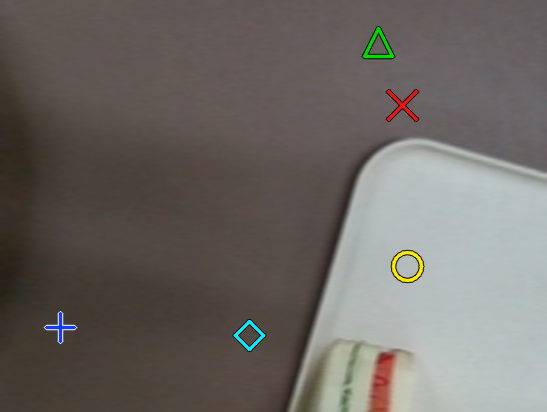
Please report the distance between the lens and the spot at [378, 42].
14.7 inches.

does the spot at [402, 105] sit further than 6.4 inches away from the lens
Yes.

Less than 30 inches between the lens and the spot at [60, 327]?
Yes.

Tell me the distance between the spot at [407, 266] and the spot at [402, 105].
3.6 inches.

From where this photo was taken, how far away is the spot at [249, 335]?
15.8 inches.

